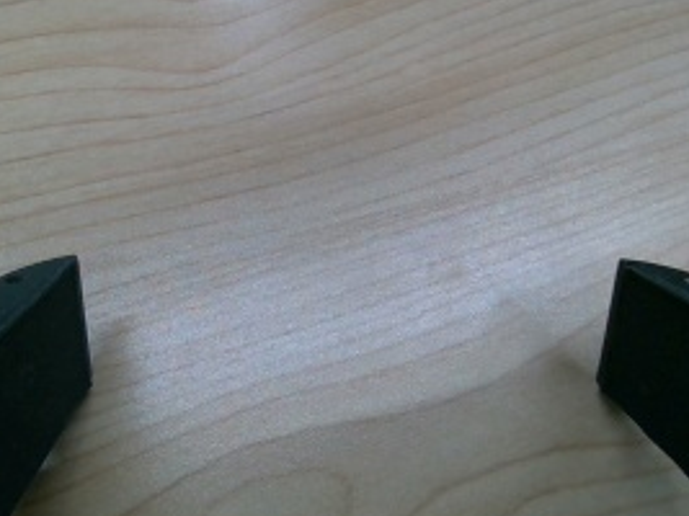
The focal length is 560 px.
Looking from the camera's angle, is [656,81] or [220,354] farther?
[656,81]

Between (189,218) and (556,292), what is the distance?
0.07 meters

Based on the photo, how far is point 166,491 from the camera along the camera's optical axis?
8.8 centimetres

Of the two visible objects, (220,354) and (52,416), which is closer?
(52,416)

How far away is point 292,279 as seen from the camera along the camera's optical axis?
0.348 ft

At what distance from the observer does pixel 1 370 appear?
0.06m

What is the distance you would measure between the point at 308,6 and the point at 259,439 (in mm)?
105

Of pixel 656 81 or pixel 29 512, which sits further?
pixel 656 81

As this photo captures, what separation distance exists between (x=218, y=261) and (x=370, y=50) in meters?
0.07

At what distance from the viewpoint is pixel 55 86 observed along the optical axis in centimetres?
12.2

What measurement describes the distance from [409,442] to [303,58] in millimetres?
88

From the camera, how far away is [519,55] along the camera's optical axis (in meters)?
0.14

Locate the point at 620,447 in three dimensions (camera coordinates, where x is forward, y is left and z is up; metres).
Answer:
(0.097, -0.045, -0.031)

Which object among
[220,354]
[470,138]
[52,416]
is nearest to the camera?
[52,416]

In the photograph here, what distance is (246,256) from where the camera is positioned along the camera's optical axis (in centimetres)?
10.7

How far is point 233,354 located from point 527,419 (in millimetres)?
51

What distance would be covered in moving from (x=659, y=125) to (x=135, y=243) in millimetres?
116

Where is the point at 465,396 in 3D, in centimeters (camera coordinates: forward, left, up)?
(9.9, -2.0, -2.4)

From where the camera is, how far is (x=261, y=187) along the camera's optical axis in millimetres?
115

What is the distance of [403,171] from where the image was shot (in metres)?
0.12

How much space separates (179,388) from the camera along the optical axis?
95 millimetres

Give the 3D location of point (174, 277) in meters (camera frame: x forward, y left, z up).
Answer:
(0.104, 0.033, -0.004)

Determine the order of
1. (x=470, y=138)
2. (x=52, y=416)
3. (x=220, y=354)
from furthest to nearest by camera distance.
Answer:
(x=470, y=138)
(x=220, y=354)
(x=52, y=416)
